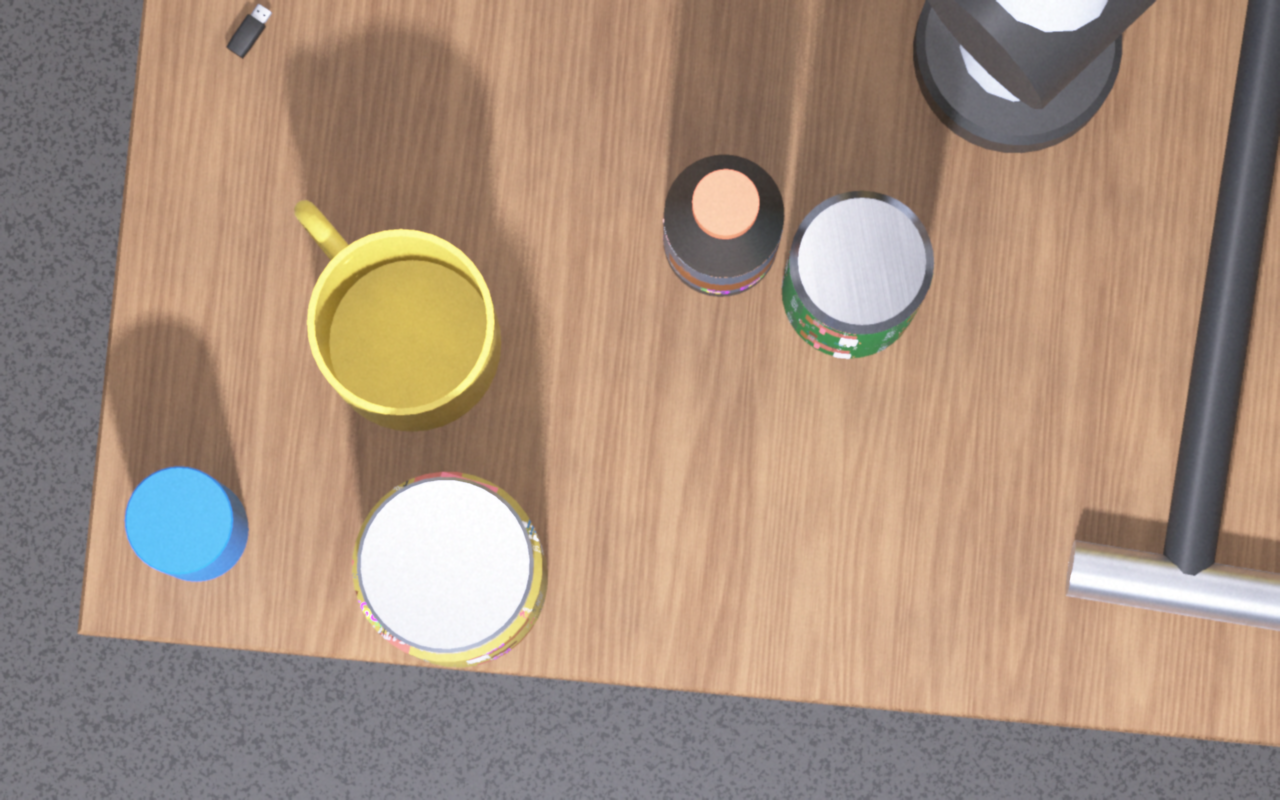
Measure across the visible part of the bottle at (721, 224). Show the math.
Actual size ≈ 5.5 cm
Endpoints: (663, 218), (781, 232)
Size in the image = √((781 - 663)² + (232 - 218)²) = 119 px
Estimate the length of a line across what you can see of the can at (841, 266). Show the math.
Actual size ≈ 6.5 cm
Endpoints: (792, 242), (919, 306)
Size in the image = √((919 - 792)² + (306 - 242)²) = 142 px
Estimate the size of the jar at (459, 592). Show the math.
Actual size ≈ 9.3 cm
Endpoints: (404, 482), (493, 659)
Size in the image = √((493 - 404)² + (659 - 482)²) = 198 px
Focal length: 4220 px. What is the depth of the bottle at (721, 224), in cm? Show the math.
Depth = focal length × actual size / size in the image = 4220 × 5.5 / 119 = 195.0 cm
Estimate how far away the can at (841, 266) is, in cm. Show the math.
Depth = focal length × actual size / size in the image = 4220 × 6.5 / 142 = 193.2 cm
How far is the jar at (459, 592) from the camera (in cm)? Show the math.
Depth = focal length × actual size / size in the image = 4220 × 9.3 / 198 = 198.2 cm
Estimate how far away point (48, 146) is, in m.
2.962
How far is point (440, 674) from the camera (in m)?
2.930
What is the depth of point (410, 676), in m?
2.930
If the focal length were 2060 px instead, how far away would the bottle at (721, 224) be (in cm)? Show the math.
Depth = focal length × actual size / size in the image = 2060 × 5.5 / 119 = 95.2 cm
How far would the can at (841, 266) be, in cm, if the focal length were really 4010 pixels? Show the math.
Depth = focal length × actual size / size in the image = 4010 × 6.5 / 142 = 183.6 cm
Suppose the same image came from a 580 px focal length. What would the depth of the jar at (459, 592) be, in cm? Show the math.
Depth = focal length × actual size / size in the image = 580 × 9.3 / 198 = 27.2 cm
